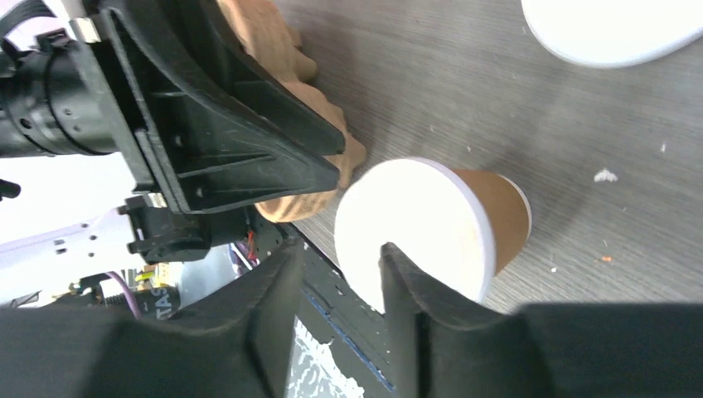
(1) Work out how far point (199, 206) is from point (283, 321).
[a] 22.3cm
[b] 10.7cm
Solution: b
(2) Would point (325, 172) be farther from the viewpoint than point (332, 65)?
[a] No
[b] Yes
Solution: a
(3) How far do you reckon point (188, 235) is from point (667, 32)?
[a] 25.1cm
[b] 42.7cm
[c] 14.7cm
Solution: b
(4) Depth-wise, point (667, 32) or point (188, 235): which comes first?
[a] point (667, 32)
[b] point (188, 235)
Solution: a
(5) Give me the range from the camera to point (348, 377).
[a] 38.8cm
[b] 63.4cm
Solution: a
